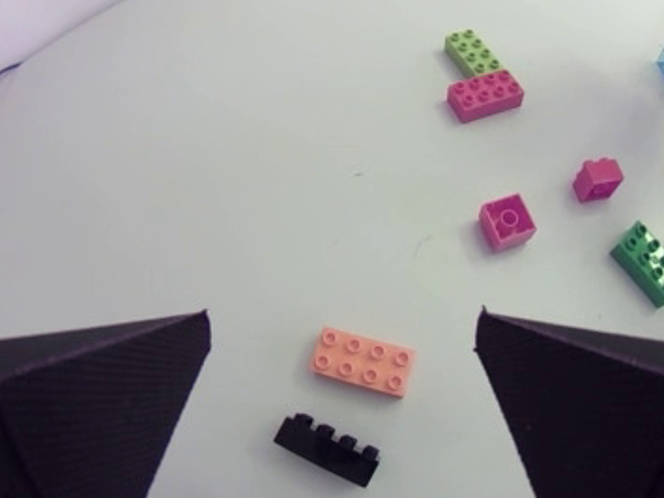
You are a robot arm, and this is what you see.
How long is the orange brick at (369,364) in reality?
about 6.2 cm

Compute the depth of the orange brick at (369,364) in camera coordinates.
about 25.6 cm

